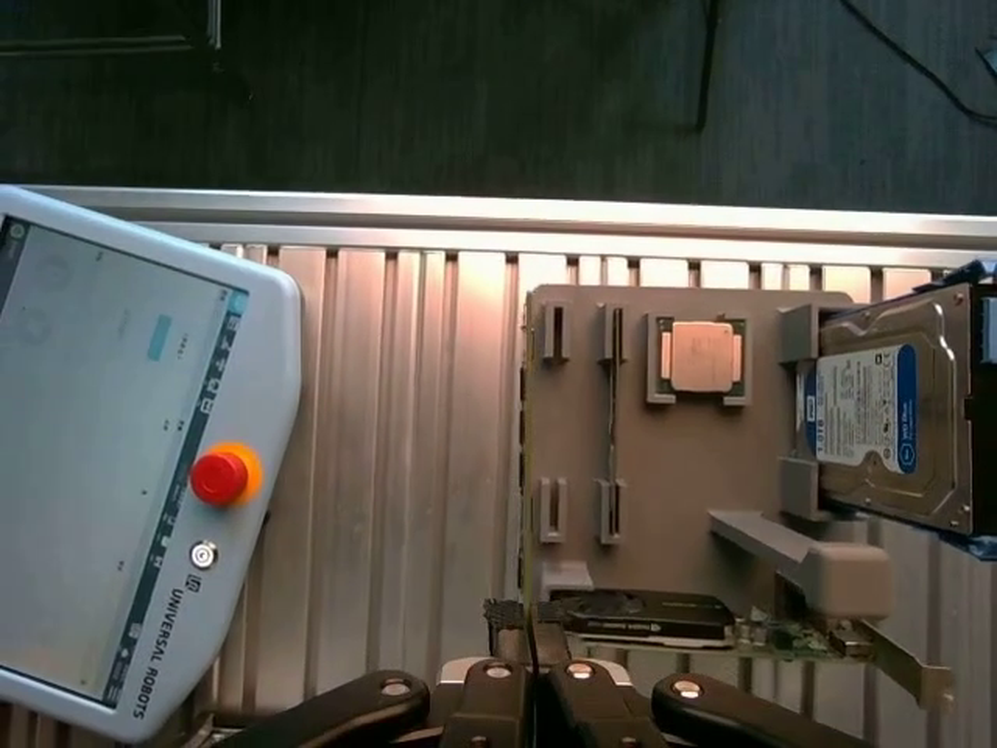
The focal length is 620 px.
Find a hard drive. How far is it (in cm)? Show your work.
Pixel: (898, 393)
Edges: (897, 299), (897, 518)
Span in the image = 518 - 299 = 219 px
Real span ≈ 10.2 cm
Depth = focal length * real span / span in the image = 620 * 10.2 / 219 = 28.9 cm
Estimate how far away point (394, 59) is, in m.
1.260
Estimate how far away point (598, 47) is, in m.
1.261
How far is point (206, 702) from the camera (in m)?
0.390
